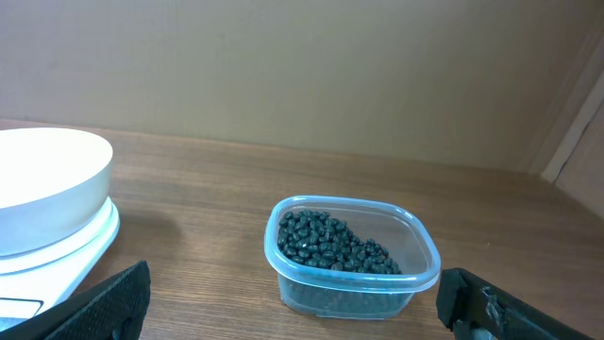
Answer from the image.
Q1. Is 9 inches more than the distance from the fingertips to the round white bowl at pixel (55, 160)? (yes/no)
A1. no

Q2. is the scale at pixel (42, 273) more right than the gripper fingers
(yes/no)
A2. no

Q3. What's the remaining forward stroke to the scale?
A3. about 5.3 inches

